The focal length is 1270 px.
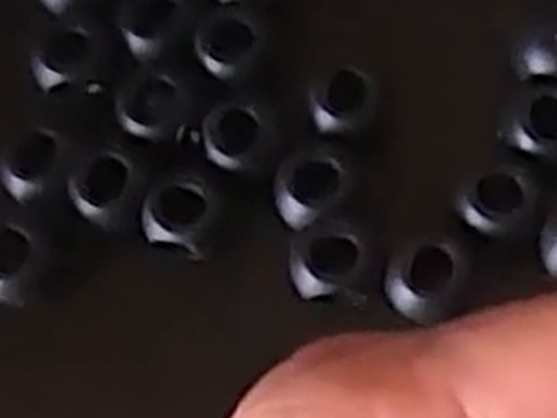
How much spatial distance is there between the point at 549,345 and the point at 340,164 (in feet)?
0.272

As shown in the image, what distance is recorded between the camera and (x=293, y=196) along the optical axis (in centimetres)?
21.6

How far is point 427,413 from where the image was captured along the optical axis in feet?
0.463

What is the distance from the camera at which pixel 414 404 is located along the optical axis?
0.141 meters

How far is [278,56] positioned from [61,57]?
39mm

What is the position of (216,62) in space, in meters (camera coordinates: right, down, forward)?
(-0.011, -0.026, 0.227)

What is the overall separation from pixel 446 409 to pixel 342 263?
71mm

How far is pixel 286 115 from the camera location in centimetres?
22.1

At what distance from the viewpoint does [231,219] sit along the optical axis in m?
0.219

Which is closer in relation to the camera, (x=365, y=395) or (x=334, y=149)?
(x=365, y=395)

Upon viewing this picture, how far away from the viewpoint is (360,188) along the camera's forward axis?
0.218 metres

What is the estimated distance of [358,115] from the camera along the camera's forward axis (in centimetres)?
22.1

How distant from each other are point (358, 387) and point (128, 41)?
106mm

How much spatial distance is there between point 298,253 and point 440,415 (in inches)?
2.98

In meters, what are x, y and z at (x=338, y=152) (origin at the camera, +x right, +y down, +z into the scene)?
(0.010, -0.010, 0.220)

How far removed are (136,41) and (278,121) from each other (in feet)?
0.103

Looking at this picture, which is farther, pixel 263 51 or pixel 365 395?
pixel 263 51

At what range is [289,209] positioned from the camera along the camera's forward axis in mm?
218

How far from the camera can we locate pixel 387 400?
14.2cm

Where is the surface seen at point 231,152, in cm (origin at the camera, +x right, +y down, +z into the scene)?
(-0.8, -1.0, 22.1)

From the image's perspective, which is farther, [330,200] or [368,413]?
[330,200]
